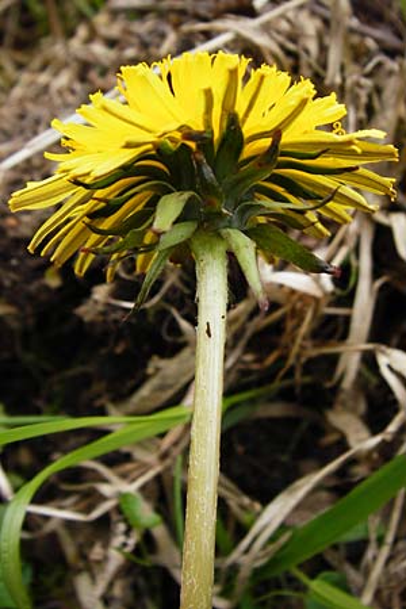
Q1. Is the separation between the green leaf at (x=287, y=249) and the camera under 8 centimetres?
A) No B) Yes
A1. A

Q2. Find the depth of the point at (x=175, y=364).
A) 31.9 centimetres B) 16.7 centimetres
A2. B

Q3. depth from camera for the point at (x=164, y=466)
A) 16.5 centimetres B) 11.6 centimetres
A3. A

Q4. Report the depth value at the point at (x=213, y=144).
A) 51.4 centimetres B) 12.6 centimetres C) 103.8 centimetres D) 25.4 centimetres
A4. B

Q5. Estimate the distance between the camera and the point at (x=136, y=246).
A) 18.9 centimetres B) 12.6 centimetres
A5. B

